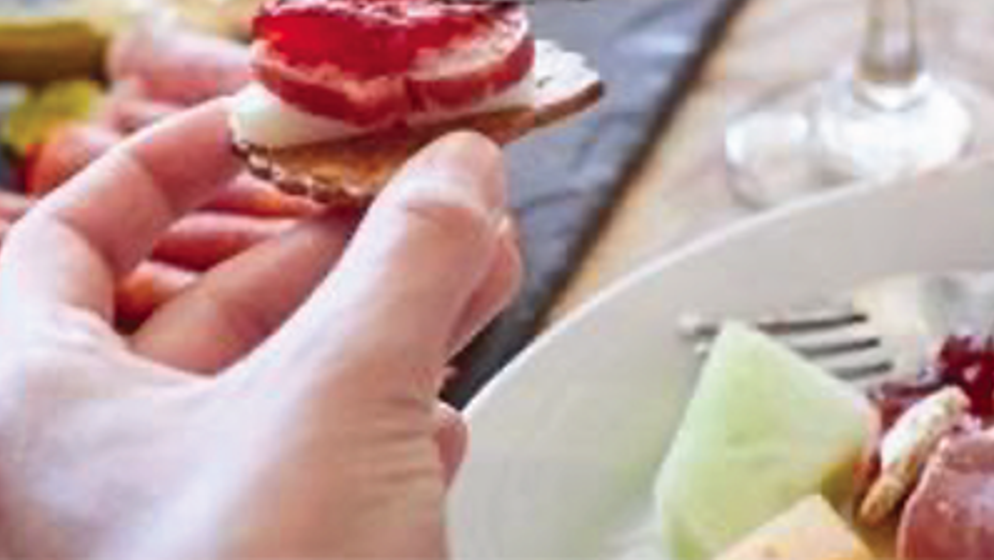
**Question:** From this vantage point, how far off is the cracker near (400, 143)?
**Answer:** Roughly 73.3 centimeters.

